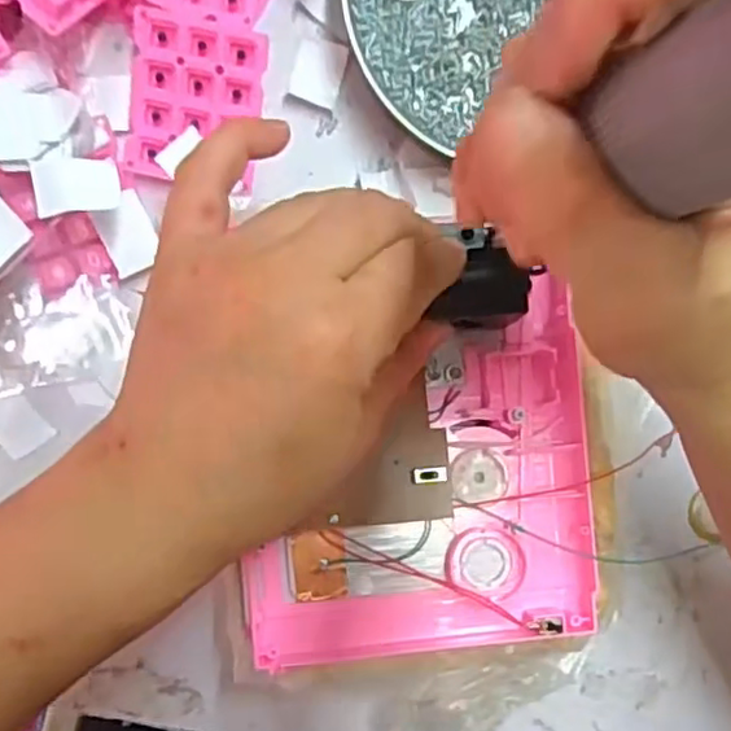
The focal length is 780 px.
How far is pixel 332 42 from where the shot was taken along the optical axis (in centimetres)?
34.1

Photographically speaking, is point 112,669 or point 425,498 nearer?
point 425,498

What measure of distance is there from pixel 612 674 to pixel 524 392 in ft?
0.471

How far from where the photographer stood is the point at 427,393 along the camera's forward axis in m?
0.305

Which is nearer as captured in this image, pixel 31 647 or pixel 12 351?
pixel 31 647

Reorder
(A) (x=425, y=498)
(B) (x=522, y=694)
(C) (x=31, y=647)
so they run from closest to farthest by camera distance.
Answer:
1. (C) (x=31, y=647)
2. (A) (x=425, y=498)
3. (B) (x=522, y=694)

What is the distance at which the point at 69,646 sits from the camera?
214mm

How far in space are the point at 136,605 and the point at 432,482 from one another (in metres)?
0.117

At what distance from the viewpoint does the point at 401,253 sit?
232 mm

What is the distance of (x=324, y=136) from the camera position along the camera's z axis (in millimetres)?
340

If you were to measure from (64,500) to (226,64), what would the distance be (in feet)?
0.605

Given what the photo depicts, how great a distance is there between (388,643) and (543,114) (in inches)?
8.31

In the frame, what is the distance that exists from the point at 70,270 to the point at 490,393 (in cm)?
17.2

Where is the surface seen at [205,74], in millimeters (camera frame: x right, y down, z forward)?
(-61, -110, 323)

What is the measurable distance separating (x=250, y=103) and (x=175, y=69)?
0.099 feet

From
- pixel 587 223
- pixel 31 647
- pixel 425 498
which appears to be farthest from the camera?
pixel 425 498

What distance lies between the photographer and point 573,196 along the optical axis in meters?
0.156

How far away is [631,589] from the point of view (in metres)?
0.338

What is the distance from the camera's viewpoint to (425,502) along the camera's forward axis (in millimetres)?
289

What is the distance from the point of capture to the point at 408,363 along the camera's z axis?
26.6cm

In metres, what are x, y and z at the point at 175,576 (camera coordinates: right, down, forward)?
(-0.055, 0.062, 0.221)

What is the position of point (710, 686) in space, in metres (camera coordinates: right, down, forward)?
(0.161, 0.149, 0.335)
